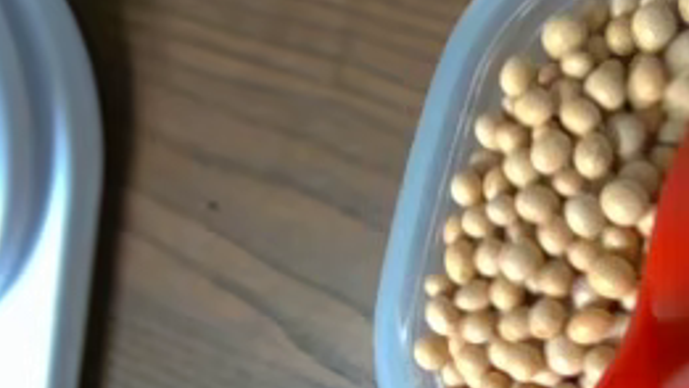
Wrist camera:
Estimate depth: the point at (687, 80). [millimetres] About 133 mm
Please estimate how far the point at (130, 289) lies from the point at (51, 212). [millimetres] About 35 mm
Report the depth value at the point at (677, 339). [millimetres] About 117 mm
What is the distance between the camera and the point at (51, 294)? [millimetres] About 281 mm
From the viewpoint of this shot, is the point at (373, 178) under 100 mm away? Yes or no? No
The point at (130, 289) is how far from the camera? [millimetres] About 294 mm
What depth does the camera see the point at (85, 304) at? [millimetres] About 292 mm
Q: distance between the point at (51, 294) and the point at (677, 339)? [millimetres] About 213 mm
